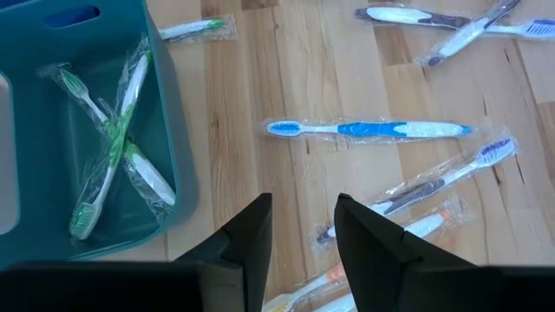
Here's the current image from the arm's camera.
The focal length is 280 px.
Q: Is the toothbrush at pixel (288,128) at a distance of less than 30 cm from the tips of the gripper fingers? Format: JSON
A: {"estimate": true}
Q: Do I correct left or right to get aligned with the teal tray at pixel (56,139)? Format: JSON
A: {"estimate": "left"}
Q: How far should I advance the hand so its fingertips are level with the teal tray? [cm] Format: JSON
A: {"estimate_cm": 16.1}
